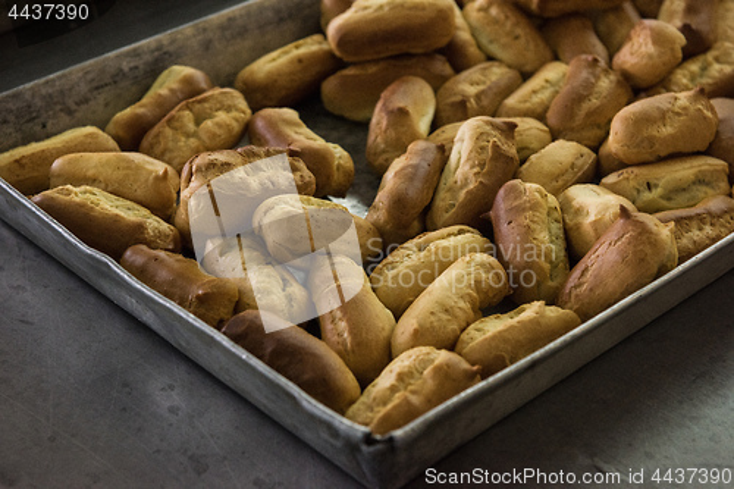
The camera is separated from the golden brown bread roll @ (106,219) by 69.5 cm.
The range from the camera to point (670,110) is 74.6 cm.
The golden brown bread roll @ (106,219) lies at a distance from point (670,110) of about 36.6 cm.
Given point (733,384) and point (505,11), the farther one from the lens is point (505,11).
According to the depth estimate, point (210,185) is 68.8 cm from the camera.
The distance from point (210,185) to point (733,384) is 32.1 cm.
